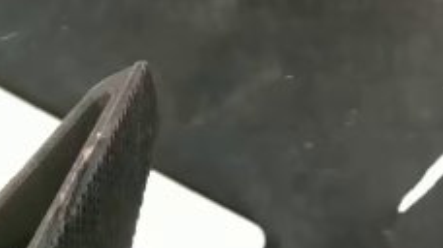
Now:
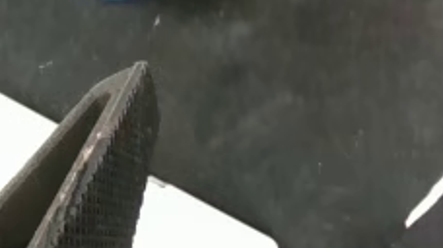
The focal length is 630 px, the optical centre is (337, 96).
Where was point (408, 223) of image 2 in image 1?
[402, 209]
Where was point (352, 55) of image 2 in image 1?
[345, 29]
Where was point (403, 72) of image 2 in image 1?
[398, 48]
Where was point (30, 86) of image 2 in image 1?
out of view
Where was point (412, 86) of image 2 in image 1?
[409, 63]
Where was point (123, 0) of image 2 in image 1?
out of view
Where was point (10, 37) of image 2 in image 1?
out of view
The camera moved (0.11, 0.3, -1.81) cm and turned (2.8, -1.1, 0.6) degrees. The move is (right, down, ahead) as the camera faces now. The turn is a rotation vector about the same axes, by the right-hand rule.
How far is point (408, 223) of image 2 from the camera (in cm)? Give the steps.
In image 1: (402, 209)
Lens distortion: small
Corrected for the turn = (402, 209) rotated by (-2.8, 1.1, -0.6) degrees = (416, 241)
Shift in y = 241 - 223 = 18 px
Pixels from centre = 241 - 96 = 145 px
Depth = (focal length * move down - pixels from centre * move ahead) / shift = (630 * 0.3 - 145 * (-1.81)) / 18 = (189 - (-262.45)) / 18 = 451.45 / 18 = 25.1 cm
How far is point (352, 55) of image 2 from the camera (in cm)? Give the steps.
In image 1: (345, 29)
Lens distortion: small
Corrected for the turn = (345, 29) rotated by (-2.8, 1.1, -0.6) degrees = (357, 60)
Shift in x = 357 - 352 = 5 px, too small to triangulate
Depth by eye ~ 26.9 cm
